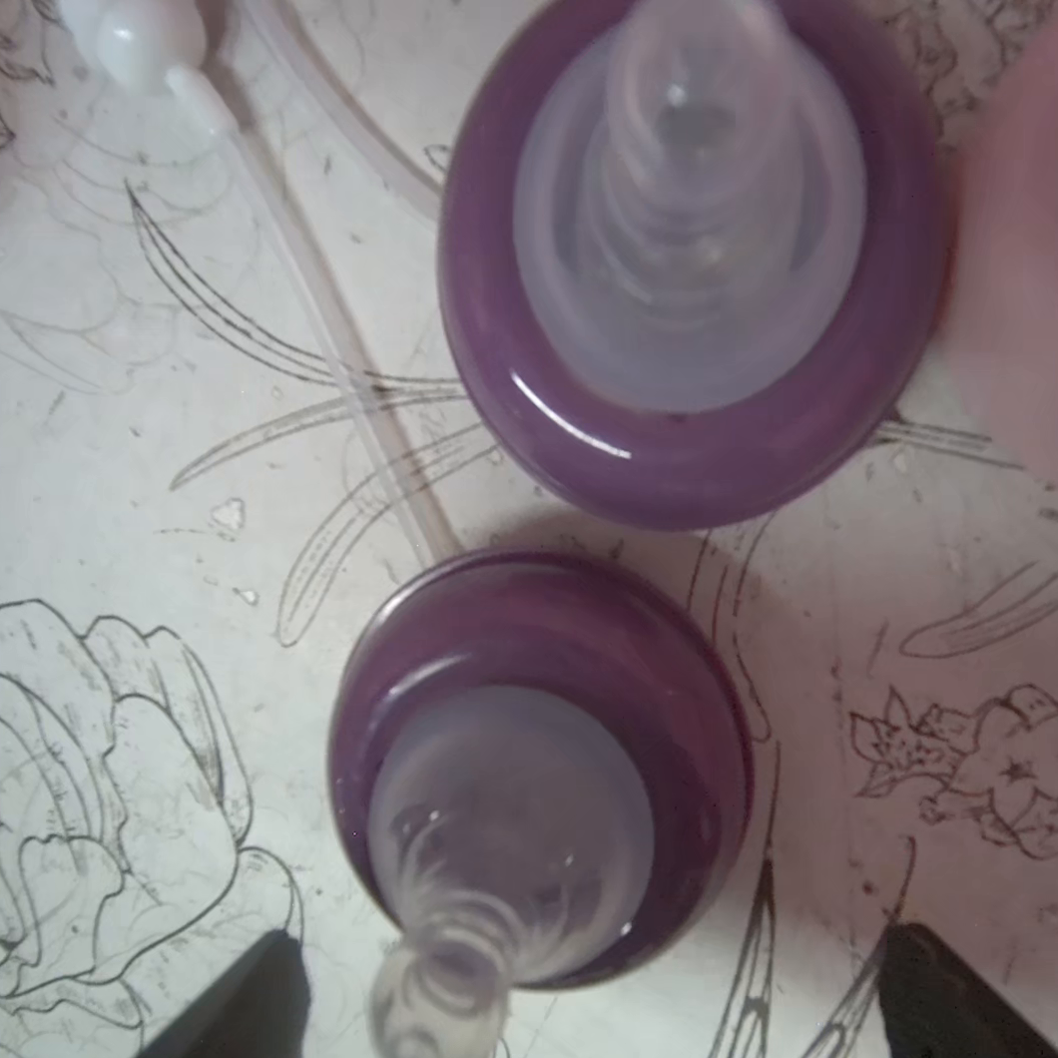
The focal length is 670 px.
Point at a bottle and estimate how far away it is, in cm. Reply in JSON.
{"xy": [778, 309], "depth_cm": 7.6}
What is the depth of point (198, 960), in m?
0.143
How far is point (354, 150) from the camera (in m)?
0.110
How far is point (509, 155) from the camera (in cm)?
8.2
